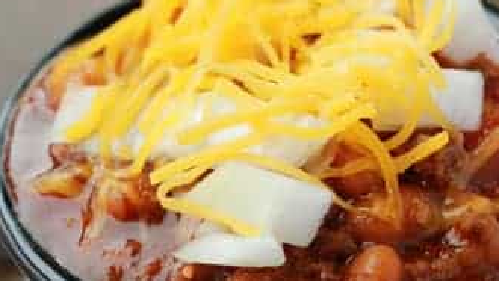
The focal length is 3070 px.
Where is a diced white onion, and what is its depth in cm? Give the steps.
Position in the image: (265, 201)
Endpoints: (198, 182), (322, 218)
Size in pixels = sqrt((322 - 198)^2 + (218 - 182)^2) = 129 px
Actual size ≈ 1.7 cm
Depth = focal length * actual size / size in pixels = 3070 * 1.7 / 129 = 40.5 cm
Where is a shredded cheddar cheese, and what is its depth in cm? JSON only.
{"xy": [268, 76], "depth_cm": 41.9}
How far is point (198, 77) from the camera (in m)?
0.418
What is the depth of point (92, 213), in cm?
42.0
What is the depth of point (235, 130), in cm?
41.3
